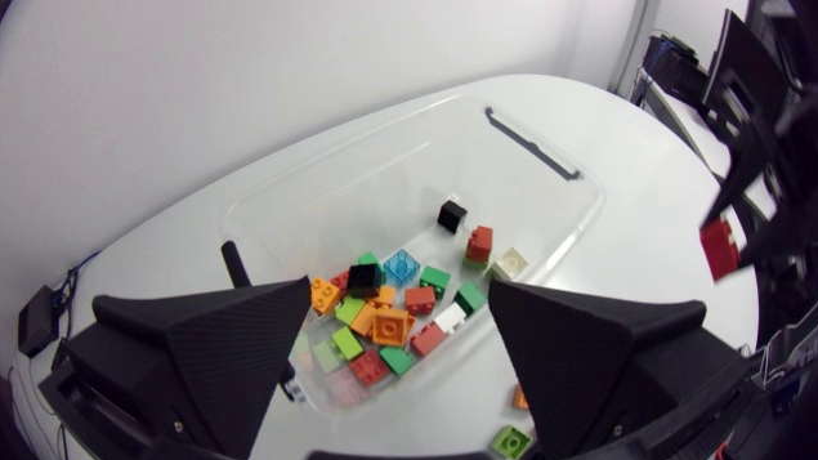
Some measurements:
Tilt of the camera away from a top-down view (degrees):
34
